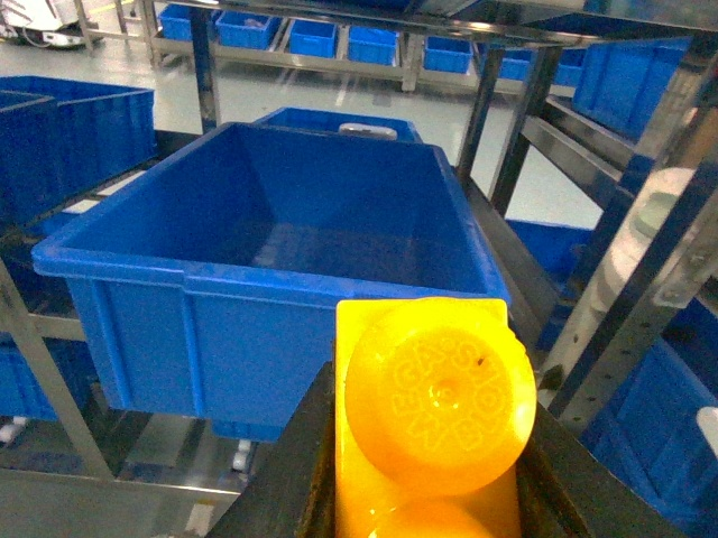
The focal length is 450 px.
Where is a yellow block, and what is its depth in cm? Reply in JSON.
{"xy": [438, 389], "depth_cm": 6.5}
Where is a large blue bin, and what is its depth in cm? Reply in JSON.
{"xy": [624, 81], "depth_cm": 92.9}
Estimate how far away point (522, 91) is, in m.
1.028
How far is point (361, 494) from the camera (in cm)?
6.9
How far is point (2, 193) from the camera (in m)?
0.662
